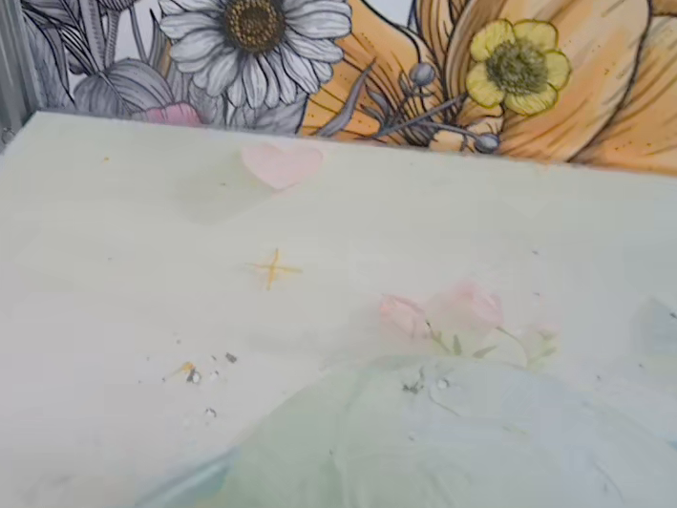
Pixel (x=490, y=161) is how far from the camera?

428 mm

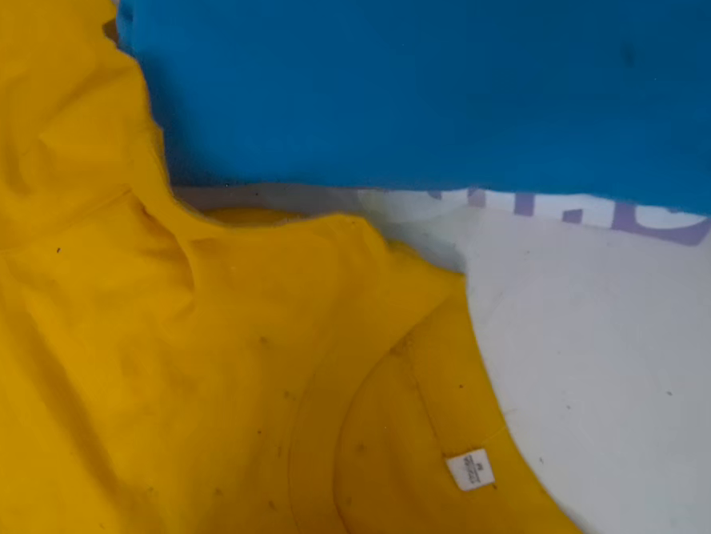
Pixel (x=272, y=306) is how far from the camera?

244 mm

